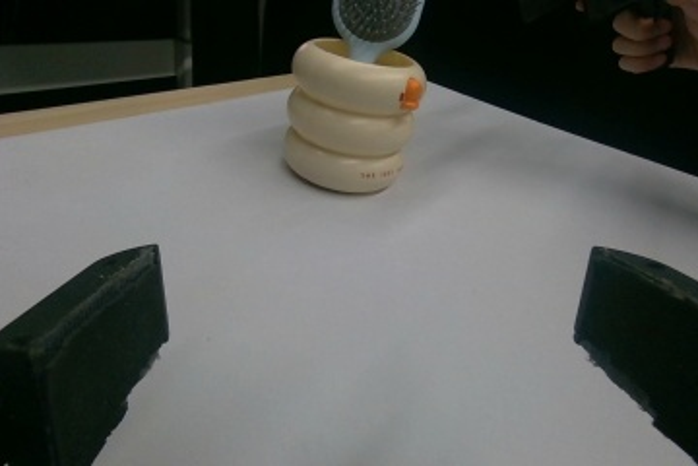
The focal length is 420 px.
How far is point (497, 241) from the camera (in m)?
0.325
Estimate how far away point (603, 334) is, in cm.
8.6
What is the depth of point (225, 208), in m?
0.291
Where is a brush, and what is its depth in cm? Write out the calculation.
Pixel: (375, 24)
Edge pixels: (340, 32), (412, 32)
Apparent span = 412 - 340 = 72 px
True span: about 5.2 cm
Distance from the camera = focal length * true span / apparent span = 420 * 5.2 / 72 = 30.3 cm
